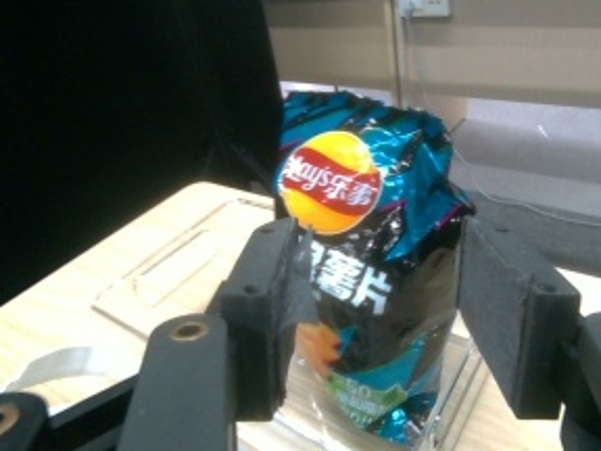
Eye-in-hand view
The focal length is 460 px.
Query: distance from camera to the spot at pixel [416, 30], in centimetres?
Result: Its depth is about 147.5 cm.
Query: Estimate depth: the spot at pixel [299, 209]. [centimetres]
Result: About 25.7 cm from the camera.
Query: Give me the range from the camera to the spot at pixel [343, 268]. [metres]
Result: I'd say 0.241 m.
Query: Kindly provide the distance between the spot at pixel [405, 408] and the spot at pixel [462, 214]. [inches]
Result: Close to 5.1 in.
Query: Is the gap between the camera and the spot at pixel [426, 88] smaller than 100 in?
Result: yes
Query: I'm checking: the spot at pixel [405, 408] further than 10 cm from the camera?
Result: yes
